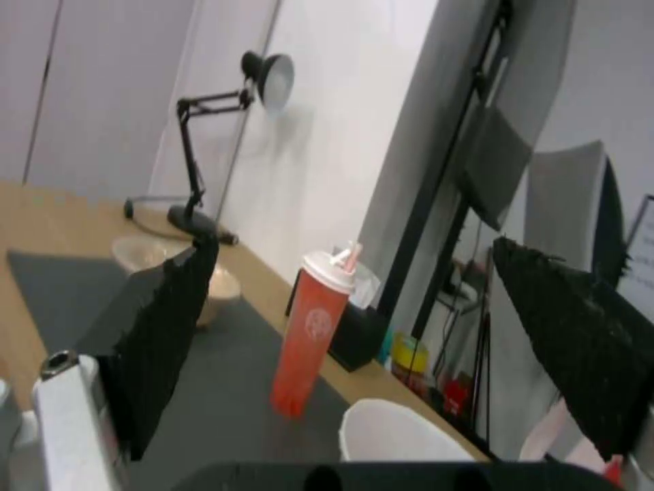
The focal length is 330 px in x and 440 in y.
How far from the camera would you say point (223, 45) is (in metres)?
1.180

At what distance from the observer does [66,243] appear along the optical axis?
2.076ft

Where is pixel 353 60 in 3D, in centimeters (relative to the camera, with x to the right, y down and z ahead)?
(7.4, -39.2, 93.3)

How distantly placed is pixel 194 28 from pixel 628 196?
265.0 centimetres

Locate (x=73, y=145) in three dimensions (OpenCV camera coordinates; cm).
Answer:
(-84.7, -24.8, 109.1)

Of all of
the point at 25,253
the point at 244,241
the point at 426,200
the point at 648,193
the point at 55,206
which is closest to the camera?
the point at 25,253

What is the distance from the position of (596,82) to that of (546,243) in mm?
1350

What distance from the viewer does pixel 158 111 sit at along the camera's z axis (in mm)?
1270

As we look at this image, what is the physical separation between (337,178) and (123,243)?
55.4 centimetres

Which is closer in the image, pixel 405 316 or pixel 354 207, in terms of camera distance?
pixel 354 207

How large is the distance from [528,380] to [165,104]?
102.77 inches

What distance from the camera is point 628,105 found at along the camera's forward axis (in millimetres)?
2148

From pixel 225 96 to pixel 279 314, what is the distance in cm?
50.8

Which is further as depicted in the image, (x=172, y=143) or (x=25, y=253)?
(x=172, y=143)

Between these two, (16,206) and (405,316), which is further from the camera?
(405,316)

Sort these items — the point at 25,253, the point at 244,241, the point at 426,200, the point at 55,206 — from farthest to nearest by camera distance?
the point at 244,241
the point at 426,200
the point at 55,206
the point at 25,253

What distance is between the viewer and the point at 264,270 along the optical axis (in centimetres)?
99.5

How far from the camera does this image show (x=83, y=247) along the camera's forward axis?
0.649 metres

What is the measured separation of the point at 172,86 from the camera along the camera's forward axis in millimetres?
1280

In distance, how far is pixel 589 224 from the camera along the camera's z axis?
1271mm

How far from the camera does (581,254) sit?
1324mm

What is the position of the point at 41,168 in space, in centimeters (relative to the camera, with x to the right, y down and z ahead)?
(-91.6, -18.2, 104.7)

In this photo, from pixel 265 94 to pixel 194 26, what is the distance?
2.023 feet
